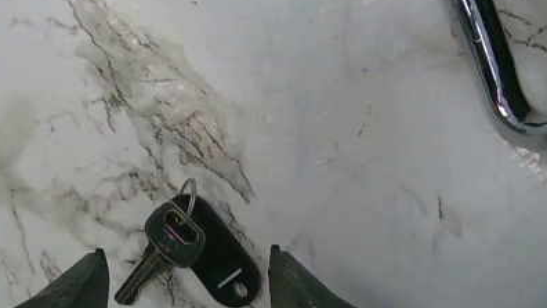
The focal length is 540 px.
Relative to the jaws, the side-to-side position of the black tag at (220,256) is 0.4 in to the right.
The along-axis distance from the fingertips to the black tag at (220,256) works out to 1.3 in.
